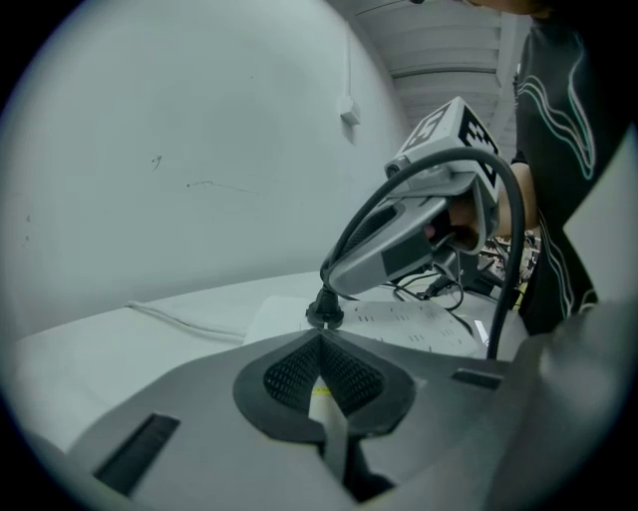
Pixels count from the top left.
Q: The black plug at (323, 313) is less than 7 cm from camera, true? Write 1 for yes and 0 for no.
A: 0
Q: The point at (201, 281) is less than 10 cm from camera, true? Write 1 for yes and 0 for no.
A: 0
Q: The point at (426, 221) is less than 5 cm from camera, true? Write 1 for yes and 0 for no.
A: 0
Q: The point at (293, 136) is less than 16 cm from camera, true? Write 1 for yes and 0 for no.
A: 0
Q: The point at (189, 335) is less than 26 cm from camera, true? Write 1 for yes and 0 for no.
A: 1
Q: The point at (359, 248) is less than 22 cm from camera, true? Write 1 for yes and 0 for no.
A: 1
